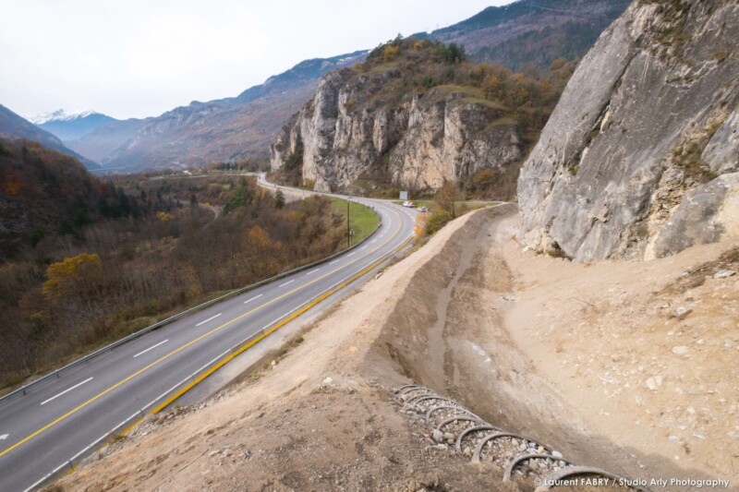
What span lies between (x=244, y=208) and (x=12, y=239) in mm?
47599

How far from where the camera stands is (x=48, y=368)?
49.4 feet

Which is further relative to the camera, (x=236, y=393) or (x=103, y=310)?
(x=103, y=310)

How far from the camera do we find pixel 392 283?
60.5 feet

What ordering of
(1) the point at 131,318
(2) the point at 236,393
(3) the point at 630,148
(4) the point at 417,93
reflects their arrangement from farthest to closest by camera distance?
(4) the point at 417,93 > (1) the point at 131,318 > (3) the point at 630,148 > (2) the point at 236,393

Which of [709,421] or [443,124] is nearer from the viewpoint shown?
[709,421]

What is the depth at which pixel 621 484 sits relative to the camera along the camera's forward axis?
5023 mm

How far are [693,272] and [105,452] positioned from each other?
19.6m

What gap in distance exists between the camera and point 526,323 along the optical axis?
14.7m

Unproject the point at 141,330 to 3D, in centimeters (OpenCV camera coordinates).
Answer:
(-1306, 487, 1770)

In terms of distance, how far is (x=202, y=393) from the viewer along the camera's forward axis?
12492mm

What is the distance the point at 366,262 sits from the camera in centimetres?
3086

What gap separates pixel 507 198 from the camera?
176 feet

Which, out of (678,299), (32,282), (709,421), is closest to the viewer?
(709,421)

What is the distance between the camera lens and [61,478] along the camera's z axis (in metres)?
8.70

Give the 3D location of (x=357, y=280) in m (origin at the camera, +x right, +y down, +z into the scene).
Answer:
(-1.04, 2.84, 25.66)

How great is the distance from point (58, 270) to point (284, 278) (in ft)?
131

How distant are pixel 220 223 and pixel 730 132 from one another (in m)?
70.1

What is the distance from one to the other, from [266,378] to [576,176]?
21.5 m

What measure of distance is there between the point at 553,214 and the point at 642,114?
737 centimetres

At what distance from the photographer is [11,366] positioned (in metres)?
19.7

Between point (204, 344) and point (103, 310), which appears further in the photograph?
point (103, 310)

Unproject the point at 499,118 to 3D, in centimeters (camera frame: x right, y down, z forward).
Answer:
(2717, -2668, 6462)
